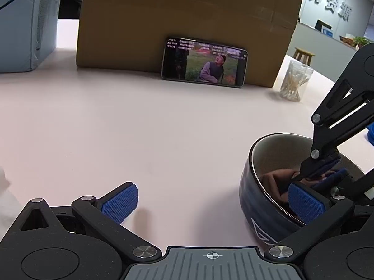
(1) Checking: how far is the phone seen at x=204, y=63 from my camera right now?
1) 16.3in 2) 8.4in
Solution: 1
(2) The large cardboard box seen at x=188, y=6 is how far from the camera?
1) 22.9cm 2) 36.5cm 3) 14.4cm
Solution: 2
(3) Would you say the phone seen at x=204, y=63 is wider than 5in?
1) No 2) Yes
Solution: 1
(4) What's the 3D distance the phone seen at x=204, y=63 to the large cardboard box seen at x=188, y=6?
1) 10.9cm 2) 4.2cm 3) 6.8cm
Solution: 1
